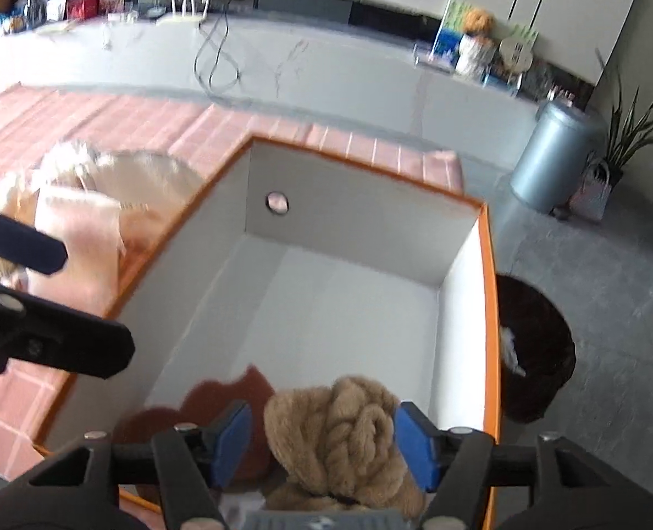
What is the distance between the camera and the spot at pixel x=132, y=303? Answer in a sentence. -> The camera sees the spot at pixel x=132, y=303 at a depth of 8.7 in.
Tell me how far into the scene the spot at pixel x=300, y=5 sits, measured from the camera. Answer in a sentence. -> The spot at pixel x=300, y=5 has a depth from the camera of 61.3 in.
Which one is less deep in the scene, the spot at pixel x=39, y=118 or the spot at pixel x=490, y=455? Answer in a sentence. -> Between the spot at pixel x=39, y=118 and the spot at pixel x=490, y=455, the one that comes first in depth is the spot at pixel x=490, y=455.
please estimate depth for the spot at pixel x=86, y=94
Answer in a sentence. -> The distance between the lens and the spot at pixel x=86, y=94 is 25.5 in.
